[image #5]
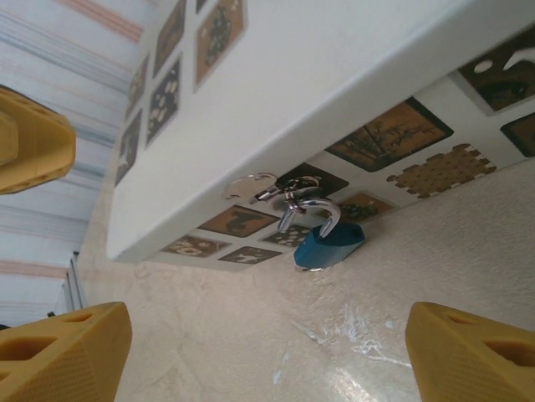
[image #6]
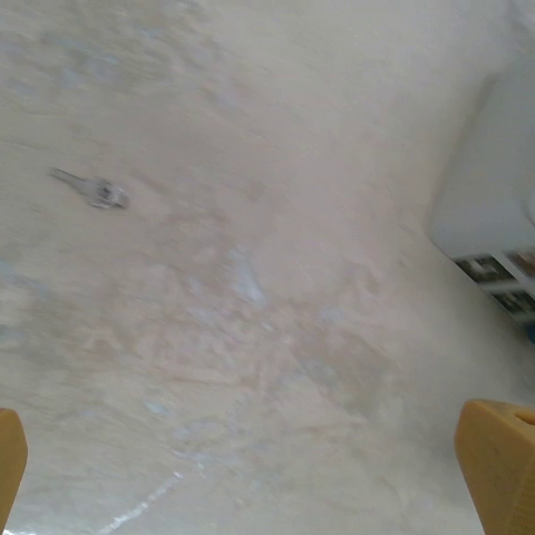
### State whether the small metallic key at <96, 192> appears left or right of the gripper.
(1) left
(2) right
(1)

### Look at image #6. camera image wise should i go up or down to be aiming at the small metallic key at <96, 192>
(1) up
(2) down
(1)

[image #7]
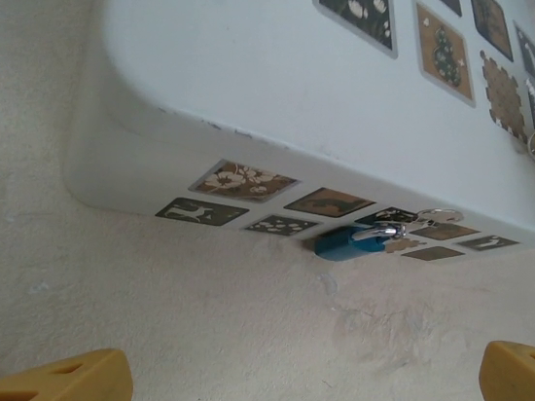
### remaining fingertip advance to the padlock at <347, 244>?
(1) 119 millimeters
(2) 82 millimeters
(2)

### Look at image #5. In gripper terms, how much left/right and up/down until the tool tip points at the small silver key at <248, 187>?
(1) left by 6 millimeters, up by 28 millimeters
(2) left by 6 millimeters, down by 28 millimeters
(1)

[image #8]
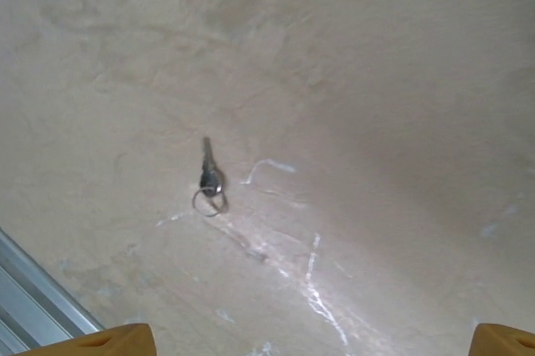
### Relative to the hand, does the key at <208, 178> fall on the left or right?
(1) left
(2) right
(1)

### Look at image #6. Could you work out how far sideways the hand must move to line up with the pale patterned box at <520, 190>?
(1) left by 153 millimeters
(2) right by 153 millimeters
(2)

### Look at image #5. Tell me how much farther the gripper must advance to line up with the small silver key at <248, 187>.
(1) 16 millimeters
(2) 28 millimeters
(2)

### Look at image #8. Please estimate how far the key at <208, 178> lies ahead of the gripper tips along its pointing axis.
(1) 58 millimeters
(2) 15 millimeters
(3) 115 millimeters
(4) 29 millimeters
(3)

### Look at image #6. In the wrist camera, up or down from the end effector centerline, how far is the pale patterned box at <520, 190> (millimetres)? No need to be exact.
Up by 7 millimeters.

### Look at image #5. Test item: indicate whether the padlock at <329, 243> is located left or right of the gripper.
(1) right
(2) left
(1)

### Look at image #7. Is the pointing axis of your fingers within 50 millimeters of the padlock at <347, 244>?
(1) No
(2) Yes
(2)

